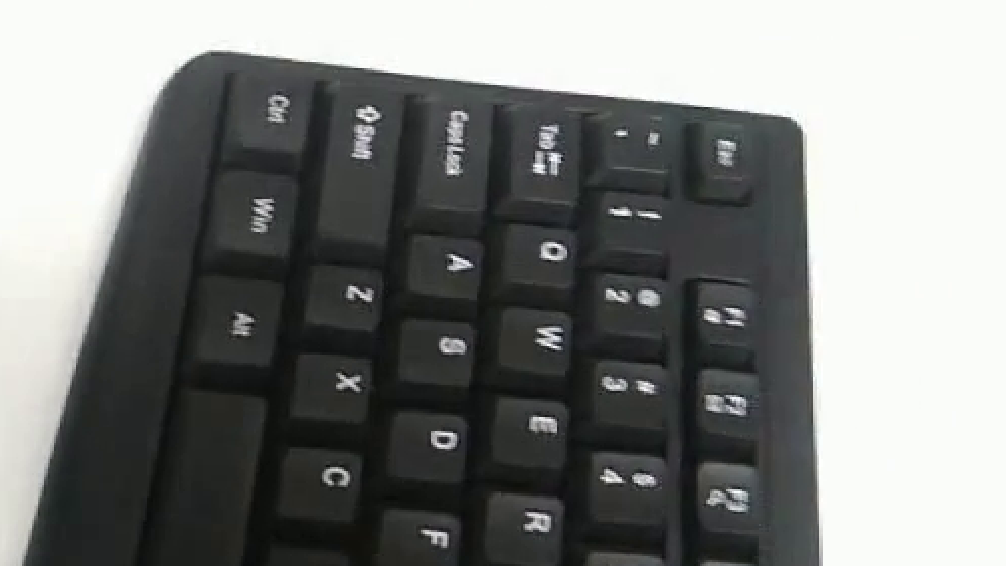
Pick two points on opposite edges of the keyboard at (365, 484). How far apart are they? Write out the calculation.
Real span ~ 14.4 cm
Edges: (43, 498), (813, 466)
Apparent span = sqrt((813 - 43)**2 + (498 - 466)**2) = 771 px
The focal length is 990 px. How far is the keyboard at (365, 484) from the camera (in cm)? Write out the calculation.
Depth = focal length * real span / apparent span = 990 * 14.4 / 771 = 18.5 cm
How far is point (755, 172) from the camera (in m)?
0.210
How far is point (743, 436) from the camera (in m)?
0.189
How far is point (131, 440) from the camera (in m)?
0.182
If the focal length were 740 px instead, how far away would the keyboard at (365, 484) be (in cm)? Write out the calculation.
Depth = focal length * real span / apparent span = 740 * 14.4 / 771 = 13.8 cm
